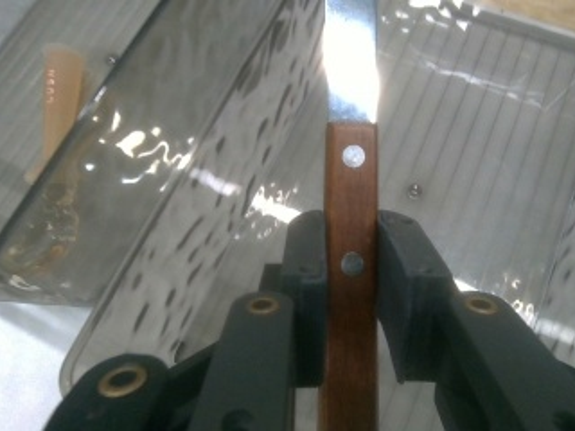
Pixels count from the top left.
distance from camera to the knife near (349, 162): 83 mm
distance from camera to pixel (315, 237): 79 mm
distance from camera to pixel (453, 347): 61 mm
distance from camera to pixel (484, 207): 192 mm
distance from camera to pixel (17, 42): 255 mm
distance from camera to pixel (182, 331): 186 mm
